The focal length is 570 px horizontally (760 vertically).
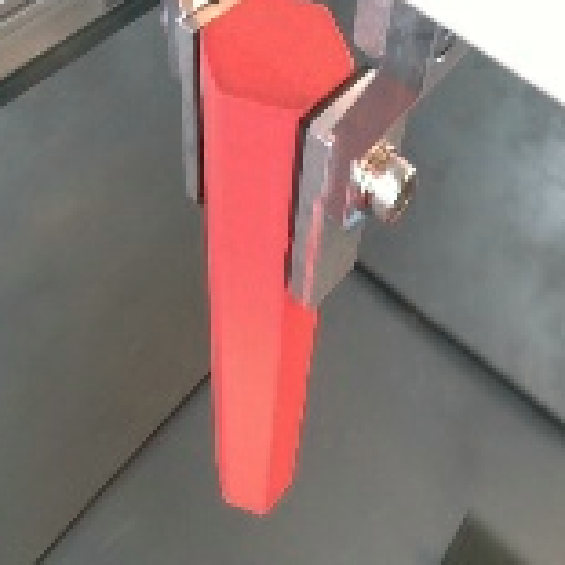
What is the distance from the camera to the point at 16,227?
377mm

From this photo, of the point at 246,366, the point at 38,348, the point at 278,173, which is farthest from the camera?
the point at 38,348

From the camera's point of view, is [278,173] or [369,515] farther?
[369,515]

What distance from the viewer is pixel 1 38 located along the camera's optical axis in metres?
0.795

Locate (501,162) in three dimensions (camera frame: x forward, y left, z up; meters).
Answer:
(0.494, -0.179, 0.074)

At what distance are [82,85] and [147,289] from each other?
12.2cm

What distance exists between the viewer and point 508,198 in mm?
490

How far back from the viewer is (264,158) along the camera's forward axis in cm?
13.2

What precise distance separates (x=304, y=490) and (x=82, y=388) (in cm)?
17.4

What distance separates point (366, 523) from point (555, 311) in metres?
0.198

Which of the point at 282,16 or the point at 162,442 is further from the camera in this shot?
the point at 162,442

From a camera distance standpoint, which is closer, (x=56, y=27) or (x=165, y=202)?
(x=165, y=202)

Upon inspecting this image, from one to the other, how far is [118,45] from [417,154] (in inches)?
10.41

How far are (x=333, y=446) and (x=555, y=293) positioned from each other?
19.8 cm

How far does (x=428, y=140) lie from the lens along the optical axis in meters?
0.520

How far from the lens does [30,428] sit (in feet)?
1.237

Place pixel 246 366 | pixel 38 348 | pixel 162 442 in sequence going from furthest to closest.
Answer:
pixel 162 442
pixel 38 348
pixel 246 366

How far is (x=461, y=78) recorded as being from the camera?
0.512m

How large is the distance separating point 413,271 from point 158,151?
0.235 metres

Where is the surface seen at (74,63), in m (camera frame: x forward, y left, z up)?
(0.409, 0.150, 0.119)

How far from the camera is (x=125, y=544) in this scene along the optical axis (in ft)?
1.289

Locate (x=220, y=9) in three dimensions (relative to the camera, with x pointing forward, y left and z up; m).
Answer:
(0.133, 0.014, 0.047)

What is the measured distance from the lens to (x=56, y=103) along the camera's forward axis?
399 millimetres
